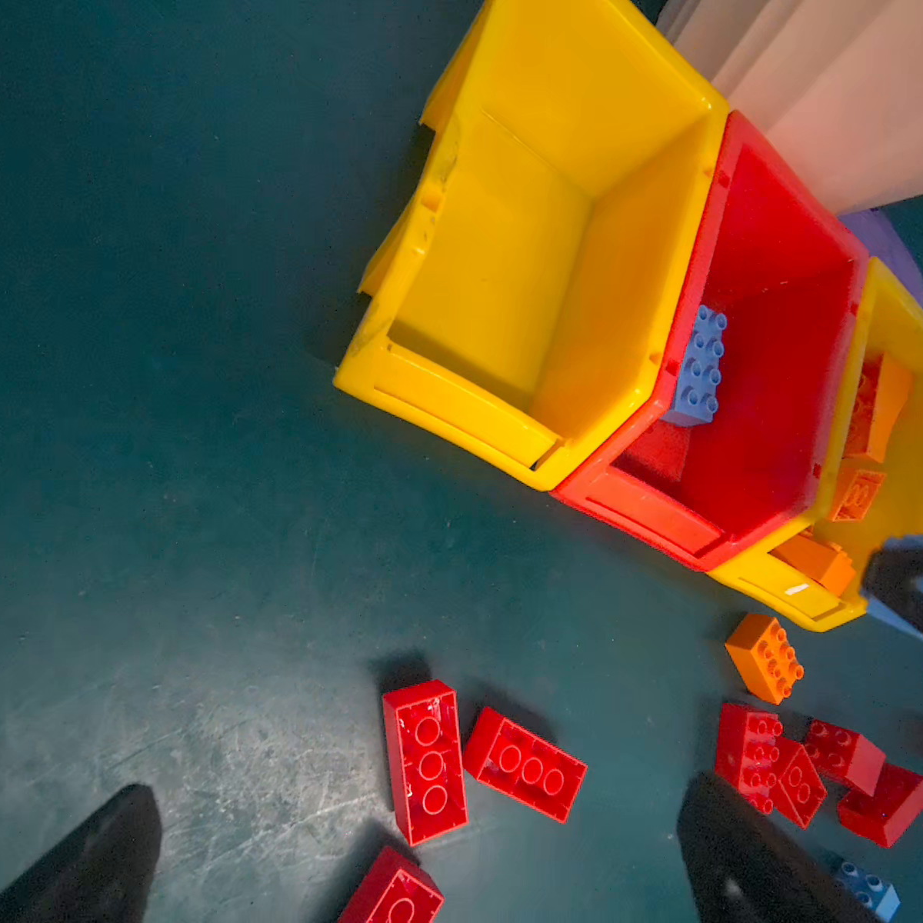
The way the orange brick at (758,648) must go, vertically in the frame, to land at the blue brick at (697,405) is up.
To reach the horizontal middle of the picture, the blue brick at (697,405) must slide left.
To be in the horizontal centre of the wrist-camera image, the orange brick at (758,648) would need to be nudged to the left.
